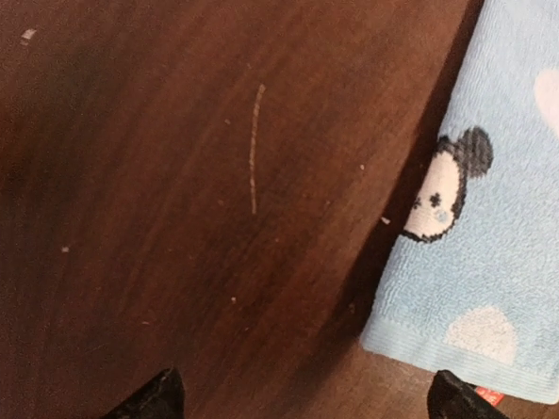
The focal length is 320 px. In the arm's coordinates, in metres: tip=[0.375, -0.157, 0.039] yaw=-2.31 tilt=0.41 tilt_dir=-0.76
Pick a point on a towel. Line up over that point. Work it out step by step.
Towel: pixel (488, 279)
Going straight down, the gripper lands at: (305, 349)
Error right in the picture ~ 0.081 m
Error up in the picture ~ 0.030 m
Picture right, in the arm's axes = (cos(yaw), sin(yaw)) = (cos(-2.31), sin(-2.31)) = (-0.674, -0.739)
Picture up, in the arm's axes = (-sin(yaw), cos(yaw)) = (0.739, -0.674)
Move = error right * picture right + error up * picture up = 0.081 * (-0.674, -0.739) + 0.030 * (0.739, -0.674) = (-0.032, -0.080) m
Goal = tip + move = (0.375, -0.157) + (-0.032, -0.080) = (0.343, -0.237) m
Length of the move = sqrt((-0.032)**2 + (-0.080)**2) = 0.086 m
Lined up already (within 0.02 m)? 0.086 >= 0.02, so no
